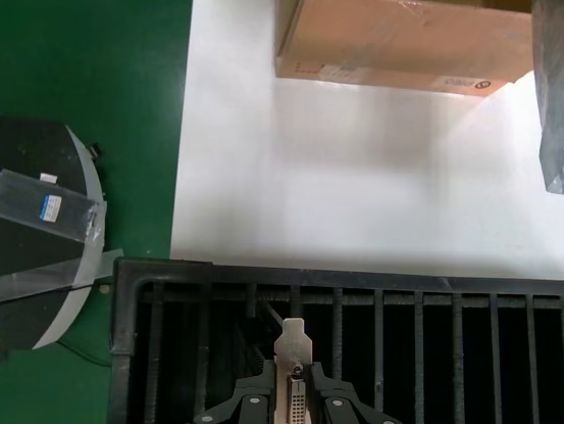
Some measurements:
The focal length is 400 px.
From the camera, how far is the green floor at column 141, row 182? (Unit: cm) Somewhere near 102.8cm.
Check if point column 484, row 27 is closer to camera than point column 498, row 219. yes
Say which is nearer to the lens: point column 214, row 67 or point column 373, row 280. Should be point column 373, row 280.
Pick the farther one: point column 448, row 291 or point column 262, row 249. Point column 262, row 249 is further.
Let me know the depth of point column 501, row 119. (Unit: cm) The camera is 55.8cm from point column 501, row 119.
